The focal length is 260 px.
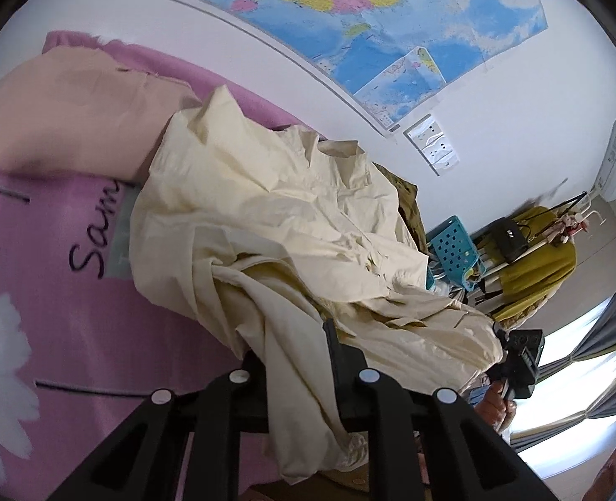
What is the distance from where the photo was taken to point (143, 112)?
0.603 ft

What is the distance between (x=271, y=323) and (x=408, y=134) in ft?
2.02

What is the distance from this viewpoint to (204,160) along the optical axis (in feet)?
0.65

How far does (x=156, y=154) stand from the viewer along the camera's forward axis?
17.7cm

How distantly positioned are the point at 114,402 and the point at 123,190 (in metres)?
0.19

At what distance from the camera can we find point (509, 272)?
99.1cm

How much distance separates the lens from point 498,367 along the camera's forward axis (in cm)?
32.1

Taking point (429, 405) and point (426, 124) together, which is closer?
point (429, 405)

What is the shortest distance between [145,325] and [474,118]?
0.80 meters

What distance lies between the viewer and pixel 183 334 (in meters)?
0.18

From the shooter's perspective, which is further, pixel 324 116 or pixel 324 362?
pixel 324 116

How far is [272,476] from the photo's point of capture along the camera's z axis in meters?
0.16

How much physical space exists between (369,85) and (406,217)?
31.3 centimetres

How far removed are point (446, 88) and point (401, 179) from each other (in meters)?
0.31

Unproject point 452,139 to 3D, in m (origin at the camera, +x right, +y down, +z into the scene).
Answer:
(0.403, -0.314, 0.578)

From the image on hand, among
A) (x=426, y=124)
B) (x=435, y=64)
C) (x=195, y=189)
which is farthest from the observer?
(x=426, y=124)

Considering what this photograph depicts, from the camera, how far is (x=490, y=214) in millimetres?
1015

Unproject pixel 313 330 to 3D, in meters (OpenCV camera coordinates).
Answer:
(0.002, 0.032, 0.099)

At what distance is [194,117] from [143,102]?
62 millimetres

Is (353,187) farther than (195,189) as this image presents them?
Yes

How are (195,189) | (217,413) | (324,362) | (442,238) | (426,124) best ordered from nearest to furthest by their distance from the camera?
(217,413) < (324,362) < (195,189) < (426,124) < (442,238)

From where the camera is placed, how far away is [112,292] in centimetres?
15.5

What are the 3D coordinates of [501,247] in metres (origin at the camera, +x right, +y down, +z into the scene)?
(0.990, -0.032, 1.022)
